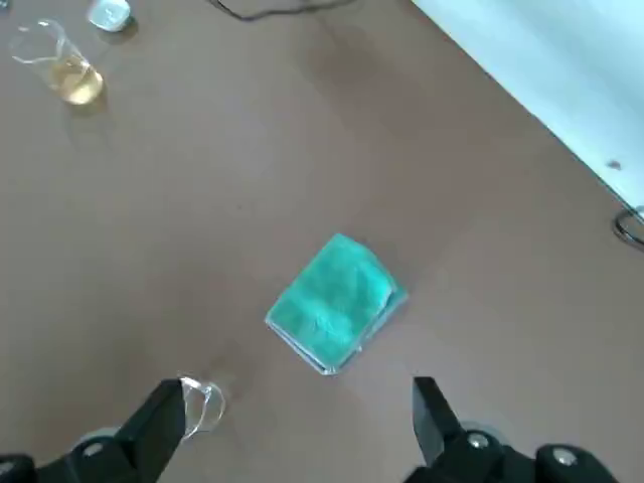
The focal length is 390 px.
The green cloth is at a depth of 47.2cm.
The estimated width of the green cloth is 14.6cm.
